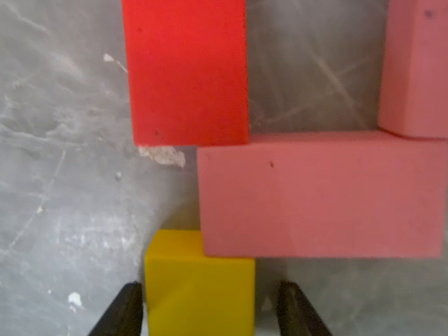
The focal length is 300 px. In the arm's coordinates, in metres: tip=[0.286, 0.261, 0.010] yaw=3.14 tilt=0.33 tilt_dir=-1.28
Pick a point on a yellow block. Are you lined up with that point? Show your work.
Yellow block: at (199, 313)
Going straight down, the gripper lands at: (205, 300)
Error right in the picture ~ 0.000 m
Error up in the picture ~ 0.004 m
Picture right, in the arm's axes = (cos(yaw), sin(yaw)) = (cos(3.14), sin(3.14)) = (-1.000, 0.002)
Picture up, in the arm's axes = (-sin(yaw), cos(yaw)) = (-0.002, -1.000)
Move = error right * picture right + error up * picture up = 0.000 * (-1.000, 0.002) + 0.004 * (-0.002, -1.000) = (0.000, -0.004) m
Target = tip + move = (0.286, 0.261) + (0.000, -0.004) = (0.286, 0.257) m
Distance to move = sqrt(0.000**2 + (-0.004)**2) = 0.004 m
Lined up (within 0.02 m)? 0.004 < 0.02, so yes
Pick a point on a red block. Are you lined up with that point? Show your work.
Red block: at (184, 2)
Going straight down, the gripper lands at: (205, 300)
Error right in the picture ~ -0.004 m
Error up in the picture ~ 0.081 m
Picture right, in the arm's axes = (cos(yaw), sin(yaw)) = (cos(3.14), sin(3.14)) = (-1.000, 0.002)
Picture up, in the arm's axes = (-sin(yaw), cos(yaw)) = (-0.002, -1.000)
Move = error right * picture right + error up * picture up = -0.004 * (-1.000, 0.002) + 0.081 * (-0.002, -1.000) = (0.004, -0.081) m
Target = tip + move = (0.286, 0.261) + (0.004, -0.081) = (0.290, 0.180) m
Distance to move = sqrt(0.004**2 + (-0.081)**2) = 0.081 m
Lined up (within 0.02 m)? 0.081 >= 0.02, so no
